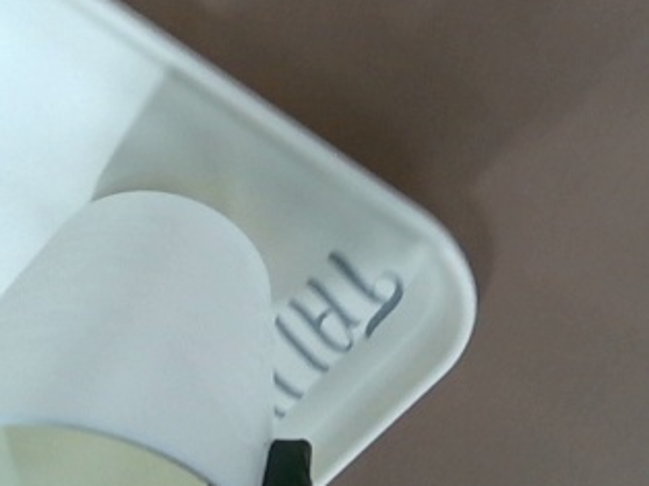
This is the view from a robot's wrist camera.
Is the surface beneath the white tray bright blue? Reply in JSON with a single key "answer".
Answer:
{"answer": "no"}
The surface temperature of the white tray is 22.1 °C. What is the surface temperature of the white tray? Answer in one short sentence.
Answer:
The white tray's surface temperature is 22.1 °C.
Distance of the cup at (x=127, y=311) relative to the spot at pixel (x=478, y=110)?
Answer:
About 10.1cm.
how far between the spot at pixel (x=34, y=48) and the spot at pixel (x=342, y=371)
Answer:
About 12.0cm.
The cup at (x=127, y=311) vs the spot at pixel (x=550, y=218), which is nearer the lens?
Answer:
The cup at (x=127, y=311).
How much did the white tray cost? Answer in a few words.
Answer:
Can't tell from the photo.
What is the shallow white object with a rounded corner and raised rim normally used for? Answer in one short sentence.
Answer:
It is normally used for holding or carrying things.
